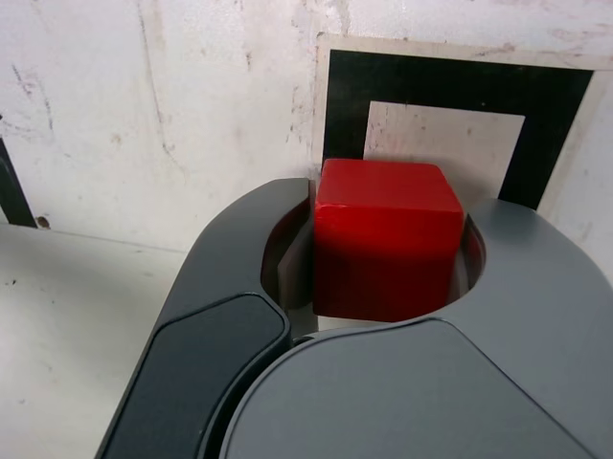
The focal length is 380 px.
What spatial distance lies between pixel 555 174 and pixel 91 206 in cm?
23.2

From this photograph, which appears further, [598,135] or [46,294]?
[46,294]

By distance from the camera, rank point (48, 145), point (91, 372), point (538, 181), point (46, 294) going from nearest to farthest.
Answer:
point (538, 181) < point (48, 145) < point (46, 294) < point (91, 372)

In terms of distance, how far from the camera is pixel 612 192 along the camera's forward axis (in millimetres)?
156

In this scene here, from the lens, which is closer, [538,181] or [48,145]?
[538,181]

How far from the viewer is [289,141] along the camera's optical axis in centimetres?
16.9

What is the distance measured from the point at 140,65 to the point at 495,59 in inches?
5.77

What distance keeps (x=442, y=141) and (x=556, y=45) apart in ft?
0.163

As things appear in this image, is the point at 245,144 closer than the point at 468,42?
No

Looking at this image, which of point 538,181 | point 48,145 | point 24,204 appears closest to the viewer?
point 538,181

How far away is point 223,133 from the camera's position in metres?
0.173

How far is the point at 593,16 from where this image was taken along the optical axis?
12.8cm

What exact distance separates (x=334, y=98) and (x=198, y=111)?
0.062 meters

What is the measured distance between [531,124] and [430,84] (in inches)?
1.72

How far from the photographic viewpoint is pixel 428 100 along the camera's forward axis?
15.0cm

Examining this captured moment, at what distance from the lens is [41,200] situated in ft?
0.702

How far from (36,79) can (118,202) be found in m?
0.068

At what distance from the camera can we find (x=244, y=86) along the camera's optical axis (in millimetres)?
160

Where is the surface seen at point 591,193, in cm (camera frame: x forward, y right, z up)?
(15.8, 12.2, 1.6)

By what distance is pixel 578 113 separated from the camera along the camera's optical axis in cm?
14.3

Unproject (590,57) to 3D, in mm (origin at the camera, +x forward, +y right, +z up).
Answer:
(134, 103, 62)

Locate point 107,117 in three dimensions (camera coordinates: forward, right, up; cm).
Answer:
(17.9, -9.5, 5.5)

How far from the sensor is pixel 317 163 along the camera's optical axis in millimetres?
172
